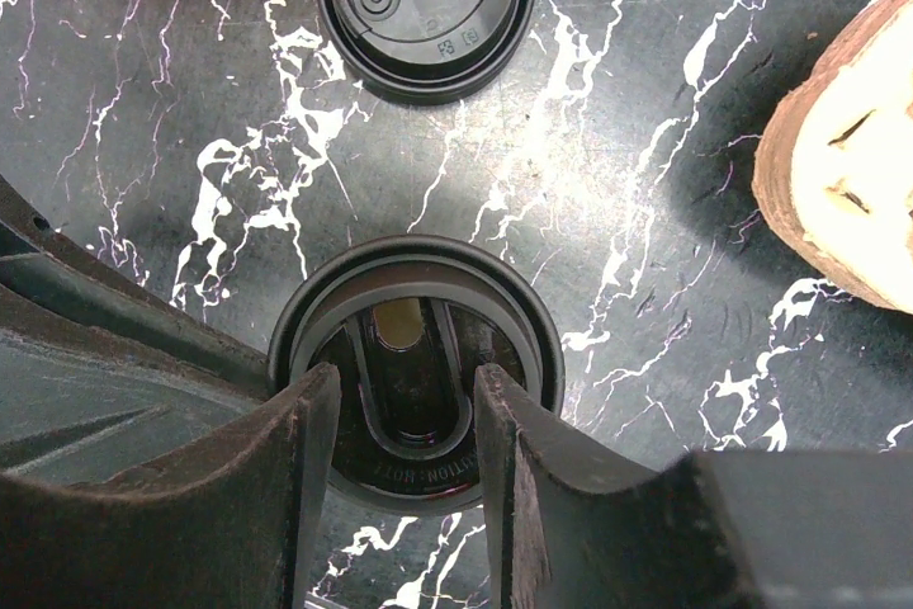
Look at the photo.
Input: Going left to right through the image, is the spare black lid the first of the spare black lid and the cardboard cup carrier you would count?
Output: yes
Input: If a robot used the cardboard cup carrier's position as its estimate of where the spare black lid is, which way would that estimate be off in the image, left or right?
Output: right
